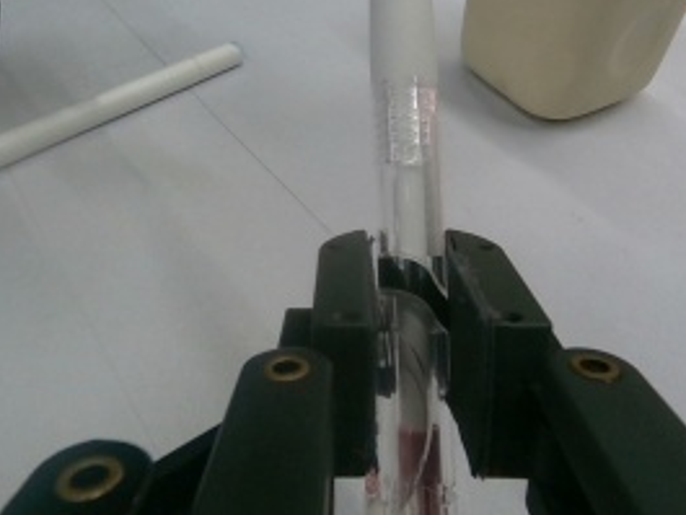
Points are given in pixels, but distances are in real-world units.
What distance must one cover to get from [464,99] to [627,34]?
0.256 ft

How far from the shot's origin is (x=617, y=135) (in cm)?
26.3

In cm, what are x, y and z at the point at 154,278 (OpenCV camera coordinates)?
(-6.8, 0.7, 20.6)

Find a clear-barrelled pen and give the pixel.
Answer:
(405, 94)

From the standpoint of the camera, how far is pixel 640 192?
237 mm

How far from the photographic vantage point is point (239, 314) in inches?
7.71

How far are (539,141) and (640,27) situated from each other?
0.203ft

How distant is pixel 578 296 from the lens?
20.2cm

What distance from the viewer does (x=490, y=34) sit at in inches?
10.41

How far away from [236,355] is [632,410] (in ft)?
0.464

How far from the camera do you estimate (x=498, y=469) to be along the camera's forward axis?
3.05 inches

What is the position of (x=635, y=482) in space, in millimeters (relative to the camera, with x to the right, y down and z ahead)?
(27, 21, 51)

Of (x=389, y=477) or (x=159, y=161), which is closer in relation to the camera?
(x=389, y=477)

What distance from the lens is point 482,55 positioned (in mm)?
276

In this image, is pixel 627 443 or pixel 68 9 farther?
pixel 68 9

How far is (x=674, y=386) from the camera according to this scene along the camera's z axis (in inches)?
7.02

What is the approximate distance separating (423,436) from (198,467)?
3.4 cm

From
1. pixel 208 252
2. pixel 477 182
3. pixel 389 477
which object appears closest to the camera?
pixel 389 477
